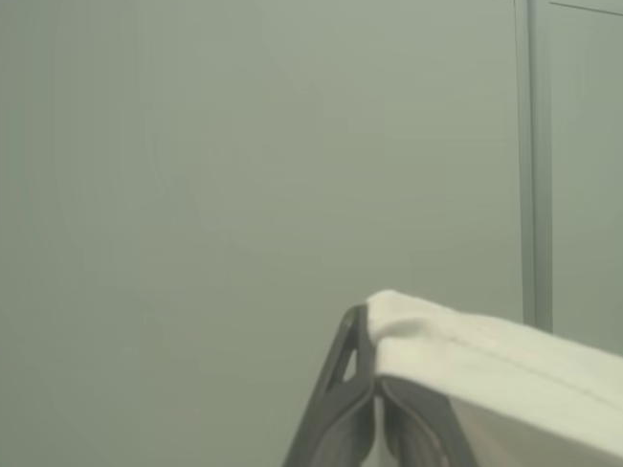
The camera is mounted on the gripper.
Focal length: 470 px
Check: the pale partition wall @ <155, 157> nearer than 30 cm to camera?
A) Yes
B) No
B)
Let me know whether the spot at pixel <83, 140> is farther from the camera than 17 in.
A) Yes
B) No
A)
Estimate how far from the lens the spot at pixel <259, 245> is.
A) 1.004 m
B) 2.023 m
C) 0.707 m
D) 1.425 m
C)
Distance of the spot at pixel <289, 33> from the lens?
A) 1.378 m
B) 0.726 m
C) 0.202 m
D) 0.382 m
B)
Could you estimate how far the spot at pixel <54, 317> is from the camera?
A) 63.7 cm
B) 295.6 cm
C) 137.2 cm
A)
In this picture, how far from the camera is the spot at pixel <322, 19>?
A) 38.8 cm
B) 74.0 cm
B)
